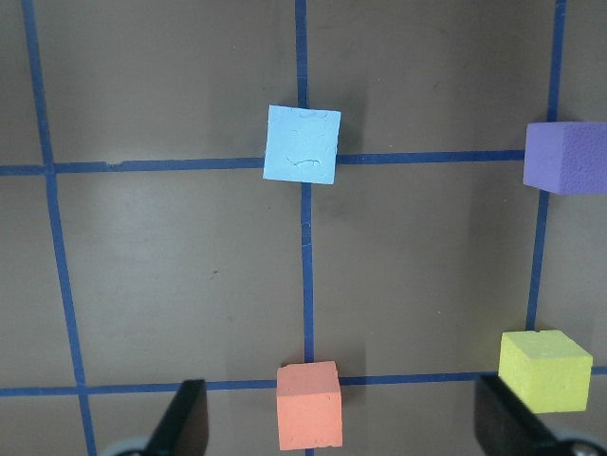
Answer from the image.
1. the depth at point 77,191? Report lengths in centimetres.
42.7 cm
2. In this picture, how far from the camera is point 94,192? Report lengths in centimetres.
42.8 cm
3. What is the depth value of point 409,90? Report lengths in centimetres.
41.3 cm
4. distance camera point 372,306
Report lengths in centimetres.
46.2 cm
